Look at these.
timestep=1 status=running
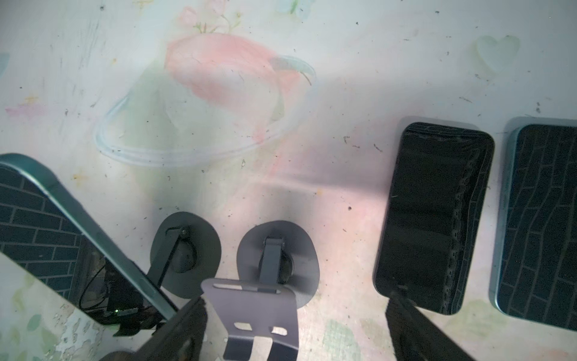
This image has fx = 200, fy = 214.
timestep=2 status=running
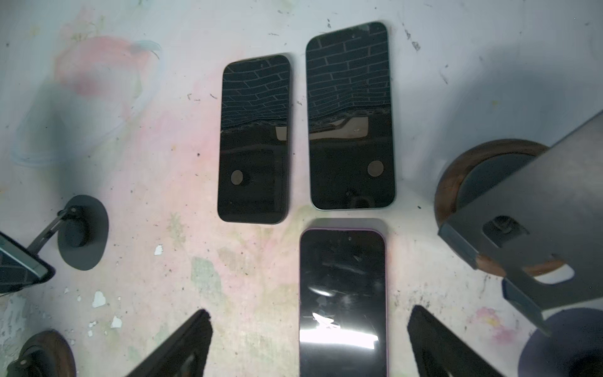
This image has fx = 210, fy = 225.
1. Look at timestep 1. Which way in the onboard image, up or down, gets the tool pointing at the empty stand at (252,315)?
Should be down.
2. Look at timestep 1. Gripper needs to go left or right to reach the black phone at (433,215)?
The answer is right.
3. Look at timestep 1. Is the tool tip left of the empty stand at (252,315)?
no
